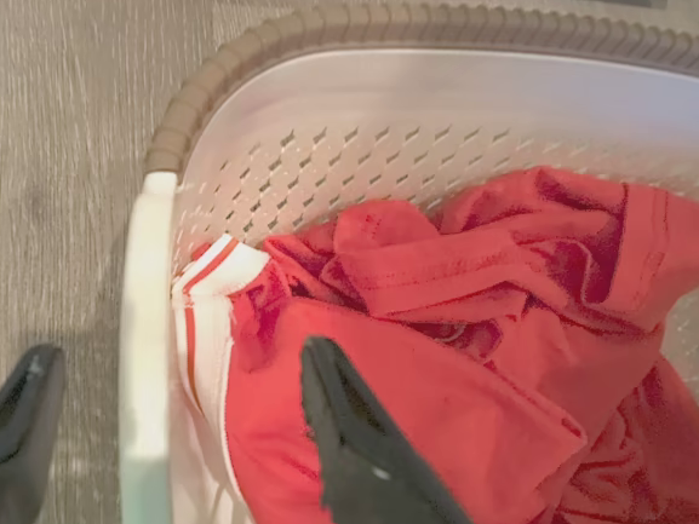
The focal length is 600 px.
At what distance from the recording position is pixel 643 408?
325 mm

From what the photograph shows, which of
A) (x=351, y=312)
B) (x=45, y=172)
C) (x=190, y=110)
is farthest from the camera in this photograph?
(x=45, y=172)

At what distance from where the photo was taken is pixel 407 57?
20.1 centimetres

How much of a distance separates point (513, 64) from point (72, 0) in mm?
249

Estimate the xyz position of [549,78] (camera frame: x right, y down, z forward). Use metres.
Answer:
(0.067, -0.064, 0.228)

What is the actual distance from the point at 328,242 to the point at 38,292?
0.142 meters

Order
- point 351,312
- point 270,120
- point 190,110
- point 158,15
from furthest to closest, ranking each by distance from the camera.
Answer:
point 158,15 > point 351,312 > point 270,120 > point 190,110

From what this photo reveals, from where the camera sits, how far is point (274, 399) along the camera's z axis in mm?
228

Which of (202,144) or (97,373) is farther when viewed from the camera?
(97,373)

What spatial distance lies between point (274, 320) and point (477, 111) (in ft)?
0.366

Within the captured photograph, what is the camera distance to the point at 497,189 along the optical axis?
28.5 cm

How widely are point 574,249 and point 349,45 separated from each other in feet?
0.472

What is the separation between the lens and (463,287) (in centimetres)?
26.3

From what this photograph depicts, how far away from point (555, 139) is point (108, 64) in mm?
229

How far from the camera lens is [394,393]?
25.0 centimetres

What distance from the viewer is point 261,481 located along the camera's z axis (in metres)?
0.219

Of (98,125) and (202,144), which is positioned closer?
(202,144)

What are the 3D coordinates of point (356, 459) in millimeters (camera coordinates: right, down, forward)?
(1, 26, 78)

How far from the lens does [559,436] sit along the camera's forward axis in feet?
0.851

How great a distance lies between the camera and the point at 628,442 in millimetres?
308

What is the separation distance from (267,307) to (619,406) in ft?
0.590

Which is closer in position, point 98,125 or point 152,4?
point 98,125

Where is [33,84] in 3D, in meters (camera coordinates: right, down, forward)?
(-0.169, -0.099, 0.296)
